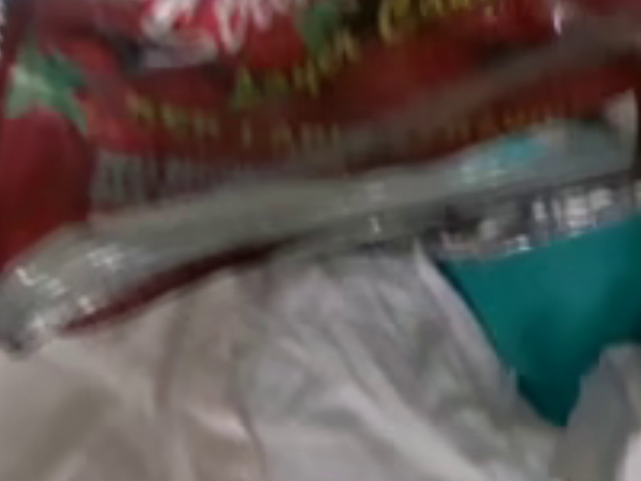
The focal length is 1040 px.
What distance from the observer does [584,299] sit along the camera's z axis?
0.145m

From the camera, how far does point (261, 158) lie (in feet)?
0.369

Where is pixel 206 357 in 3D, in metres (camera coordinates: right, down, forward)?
(-0.013, 0.014, 0.130)

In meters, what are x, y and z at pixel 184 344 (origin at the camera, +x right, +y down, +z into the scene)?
(-0.016, 0.012, 0.130)

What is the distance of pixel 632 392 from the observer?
0.441 feet

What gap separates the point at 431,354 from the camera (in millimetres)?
138

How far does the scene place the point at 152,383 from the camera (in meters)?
0.129

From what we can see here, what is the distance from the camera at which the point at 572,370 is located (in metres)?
0.148

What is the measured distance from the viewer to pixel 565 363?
14.8 centimetres

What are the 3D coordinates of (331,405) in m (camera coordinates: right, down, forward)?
(0.002, 0.020, 0.131)

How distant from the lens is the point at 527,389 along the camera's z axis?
0.493ft

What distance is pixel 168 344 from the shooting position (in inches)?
5.13
